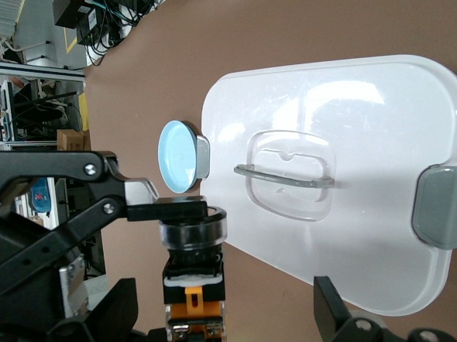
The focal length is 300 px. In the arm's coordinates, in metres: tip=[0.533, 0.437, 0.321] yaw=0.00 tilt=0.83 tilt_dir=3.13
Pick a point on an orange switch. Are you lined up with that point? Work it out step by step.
Orange switch: at (193, 275)
Where the gripper would land if lowered vertically: (225, 282)
Gap right in the picture ≈ -0.008 m
Gap up in the picture ≈ 0.007 m
Picture right, in the arm's axes = (cos(yaw), sin(yaw)) = (cos(0.00), sin(0.00)) = (1.000, 0.000)
Picture up, in the arm's axes = (-sin(yaw), cos(yaw)) = (0.000, 1.000)
Move = gap right × picture right + gap up × picture up = -0.008 × (1.000, 0.000) + 0.007 × (0.000, 1.000) = (-0.008, 0.007) m
New position = tip + move = (0.533, 0.437) + (-0.008, 0.007) = (0.525, 0.444) m
Distance to move = √((-0.008)² + 0.007²) = 0.011 m
Lined up (within 0.02 m)? 0.011 < 0.02, so yes
